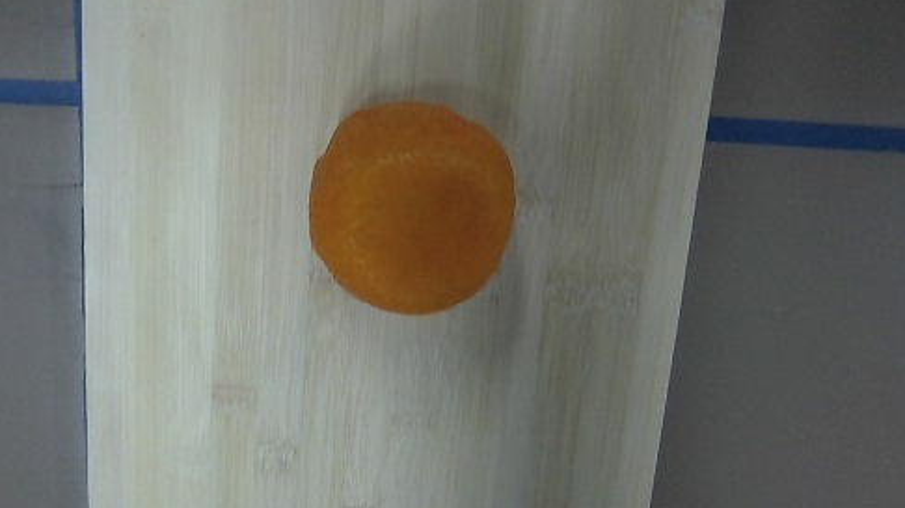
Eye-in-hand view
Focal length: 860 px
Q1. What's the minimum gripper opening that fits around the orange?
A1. 0.063 meters.

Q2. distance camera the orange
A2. 0.256 meters.

